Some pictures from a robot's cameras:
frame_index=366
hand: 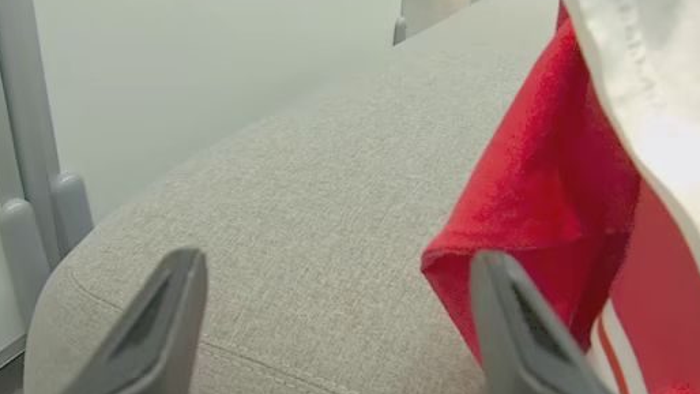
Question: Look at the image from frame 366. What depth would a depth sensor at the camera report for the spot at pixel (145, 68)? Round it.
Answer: 79 centimeters.

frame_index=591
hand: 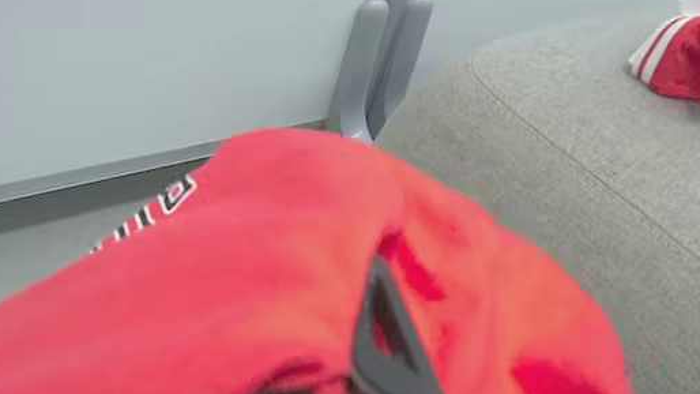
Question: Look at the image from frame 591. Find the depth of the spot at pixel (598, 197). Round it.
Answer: 39 centimeters.

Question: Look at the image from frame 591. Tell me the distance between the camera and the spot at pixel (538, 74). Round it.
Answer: 45 centimeters.

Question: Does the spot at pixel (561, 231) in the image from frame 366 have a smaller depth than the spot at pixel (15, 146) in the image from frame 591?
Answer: Yes.

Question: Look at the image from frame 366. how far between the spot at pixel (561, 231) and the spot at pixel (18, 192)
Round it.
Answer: 62 centimeters.

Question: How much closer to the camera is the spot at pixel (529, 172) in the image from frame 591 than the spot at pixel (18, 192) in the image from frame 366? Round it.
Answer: 26 centimeters.

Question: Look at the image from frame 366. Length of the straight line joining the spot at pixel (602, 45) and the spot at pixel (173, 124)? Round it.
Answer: 77 centimeters.

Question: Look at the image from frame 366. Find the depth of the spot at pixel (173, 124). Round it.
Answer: 87 centimeters.

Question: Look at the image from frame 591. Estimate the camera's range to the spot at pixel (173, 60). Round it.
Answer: 62 centimeters.

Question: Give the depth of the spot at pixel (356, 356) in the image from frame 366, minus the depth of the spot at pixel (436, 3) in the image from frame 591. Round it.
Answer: -48 centimeters.

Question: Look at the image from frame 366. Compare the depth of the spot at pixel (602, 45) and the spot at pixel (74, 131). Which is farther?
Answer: The spot at pixel (74, 131).

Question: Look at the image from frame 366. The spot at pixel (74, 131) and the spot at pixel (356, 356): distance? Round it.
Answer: 51 centimeters.

